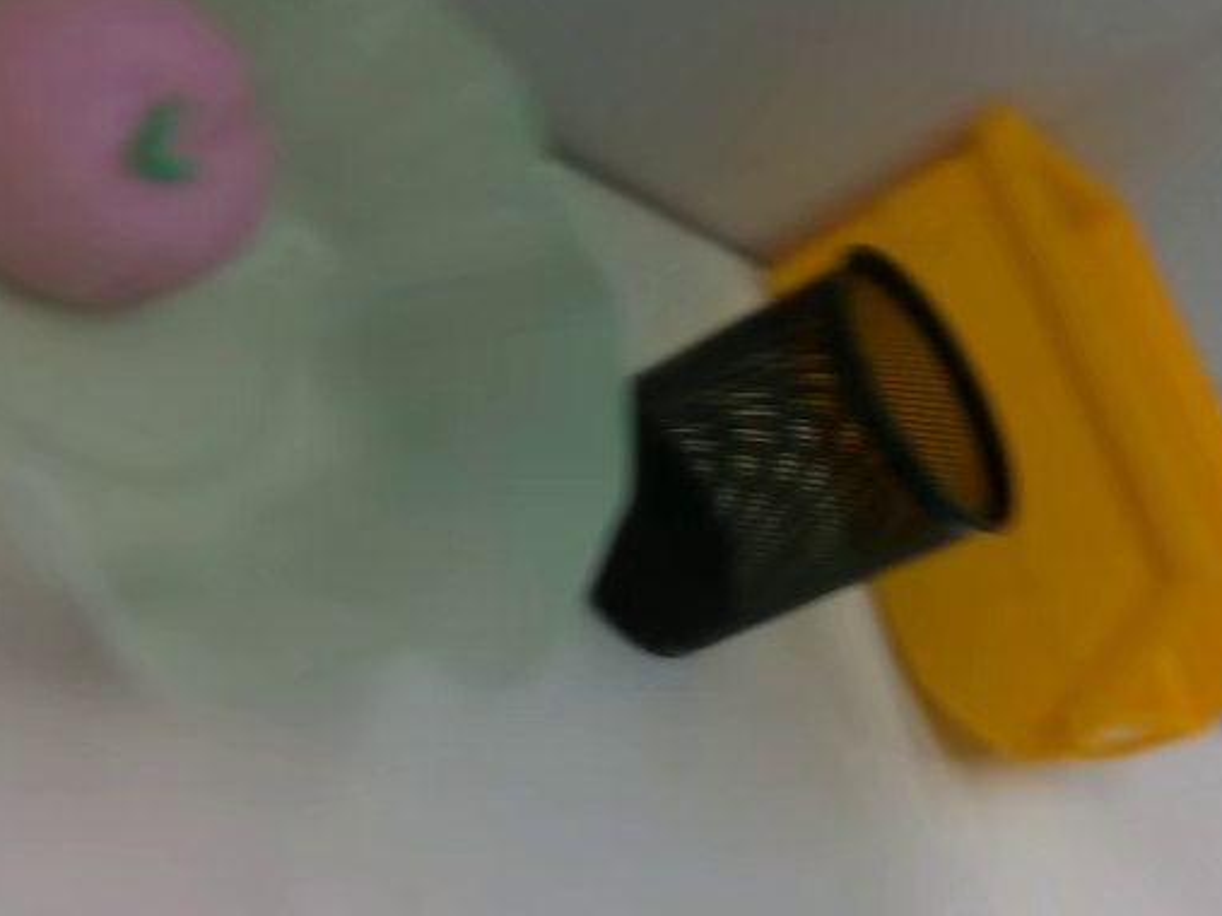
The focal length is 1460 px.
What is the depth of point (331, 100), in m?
0.363
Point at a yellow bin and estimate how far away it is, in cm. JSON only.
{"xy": [1105, 627], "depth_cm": 48.2}
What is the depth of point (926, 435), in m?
0.420
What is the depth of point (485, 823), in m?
0.331
